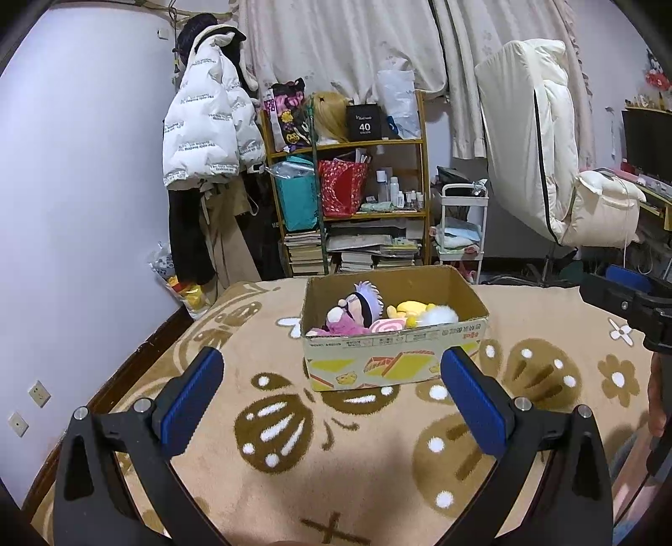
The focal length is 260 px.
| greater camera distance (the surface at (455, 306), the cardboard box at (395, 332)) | the surface at (455, 306) |
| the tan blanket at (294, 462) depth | 250 mm |
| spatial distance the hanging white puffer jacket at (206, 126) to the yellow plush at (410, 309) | 889 mm |
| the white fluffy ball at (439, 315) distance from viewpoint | 303 mm |
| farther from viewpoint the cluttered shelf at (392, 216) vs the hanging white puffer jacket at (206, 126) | the cluttered shelf |
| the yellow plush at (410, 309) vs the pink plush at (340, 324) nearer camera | the pink plush |
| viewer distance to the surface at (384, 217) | 1153 mm |
